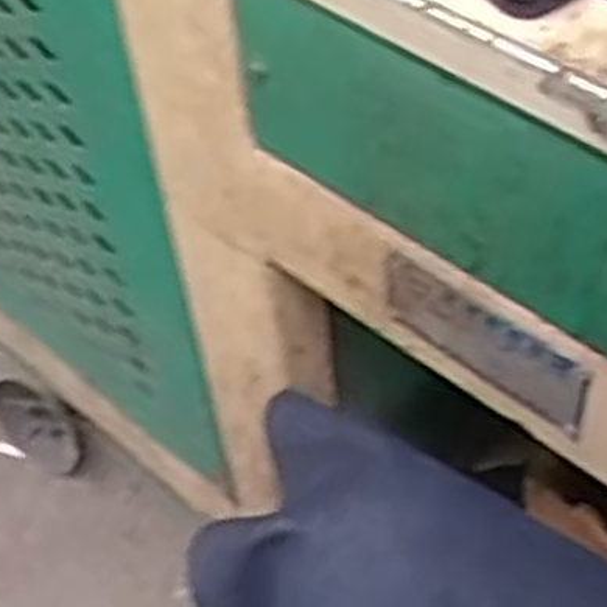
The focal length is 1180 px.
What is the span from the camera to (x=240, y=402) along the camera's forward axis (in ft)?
3.062

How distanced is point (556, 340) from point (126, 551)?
86.1cm

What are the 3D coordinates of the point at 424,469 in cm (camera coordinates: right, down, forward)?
(5.7, 7.8, 55.9)

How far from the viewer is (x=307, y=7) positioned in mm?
535

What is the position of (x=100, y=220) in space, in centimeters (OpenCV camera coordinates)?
(-15.4, -6.3, 89.7)

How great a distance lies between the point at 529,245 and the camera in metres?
0.537

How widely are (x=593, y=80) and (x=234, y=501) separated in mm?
731

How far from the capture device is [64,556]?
4.415ft

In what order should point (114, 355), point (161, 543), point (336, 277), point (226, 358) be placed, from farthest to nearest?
point (161, 543)
point (114, 355)
point (226, 358)
point (336, 277)

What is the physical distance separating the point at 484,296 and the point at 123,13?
25.6 centimetres

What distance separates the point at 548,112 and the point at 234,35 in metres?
0.190

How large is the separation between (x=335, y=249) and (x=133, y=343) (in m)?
0.391

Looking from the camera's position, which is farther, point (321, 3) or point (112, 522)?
point (112, 522)

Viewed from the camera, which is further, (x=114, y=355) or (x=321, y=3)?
(x=114, y=355)

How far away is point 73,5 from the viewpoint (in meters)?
0.691

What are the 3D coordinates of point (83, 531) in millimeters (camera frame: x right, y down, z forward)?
(-249, 258, 1356)

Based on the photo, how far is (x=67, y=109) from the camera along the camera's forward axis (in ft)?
2.631

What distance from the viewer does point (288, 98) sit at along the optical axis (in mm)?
599

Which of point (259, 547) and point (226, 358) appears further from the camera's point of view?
point (226, 358)

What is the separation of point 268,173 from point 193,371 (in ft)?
1.106

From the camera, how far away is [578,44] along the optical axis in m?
0.461

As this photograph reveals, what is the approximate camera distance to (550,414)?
61.6 cm

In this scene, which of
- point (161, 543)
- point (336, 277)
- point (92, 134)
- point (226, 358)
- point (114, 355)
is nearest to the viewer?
point (336, 277)
